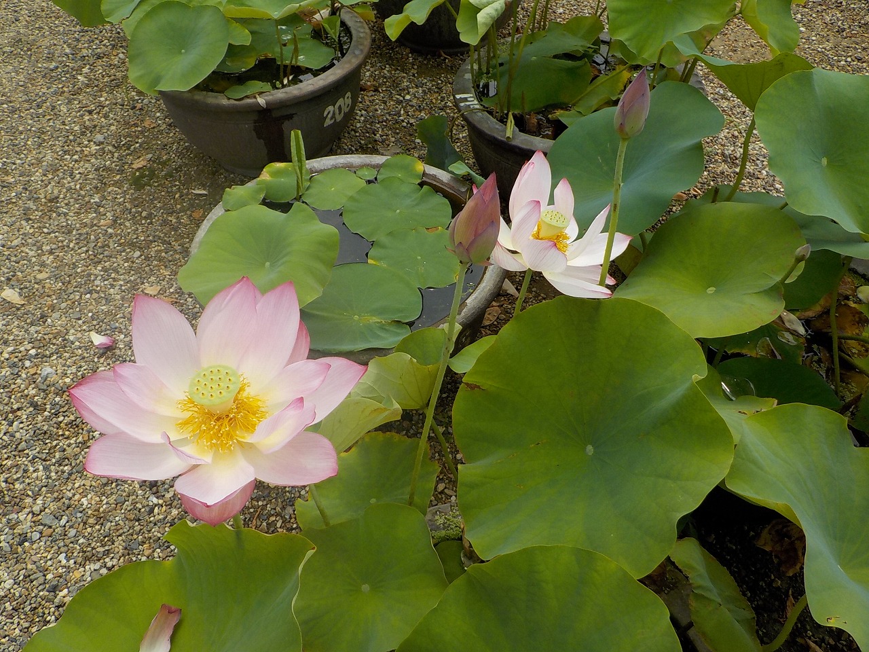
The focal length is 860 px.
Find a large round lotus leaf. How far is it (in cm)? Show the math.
Location: (586, 433)
Endpoints: (461, 509), (703, 360)
Span in pixels = √((703 - 461)² + (509 - 360)²) = 284 px
Real span ≈ 25.6 cm
Depth = focal length · real span / span in pixels = 860 · 25.6 / 284 = 77.5 cm
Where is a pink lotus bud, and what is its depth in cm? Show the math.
Location: (477, 225)
Endpoints: (463, 264), (493, 172)
Span in pixels = √((493 - 463)² + (264 - 172)²) = 97 px
Real span ≈ 7.5 cm
Depth = focal length · real span / span in pixels = 860 · 7.5 / 97 = 66.5 cm
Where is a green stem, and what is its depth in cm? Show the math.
Location: (437, 384)
Endpoints: (409, 503), (465, 265)
Span in pixels = √((465 - 409)² + (503 - 265)²) = 244 px
Real span ≈ 21.1 cm
Depth = focal length · real span / span in pixels = 860 · 21.1 / 244 = 74.4 cm
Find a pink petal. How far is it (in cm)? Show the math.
Location: (117, 409)
Endpoints: (71, 387), (173, 431)
Span in pixels = √((173 - 71)² + (431 - 387)²) = 111 px
Real span ≈ 8.4 cm
Depth = focal length · real span / span in pixels = 860 · 8.4 / 111 = 65.1 cm
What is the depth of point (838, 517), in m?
0.765
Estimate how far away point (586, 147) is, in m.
1.155
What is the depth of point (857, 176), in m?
0.996
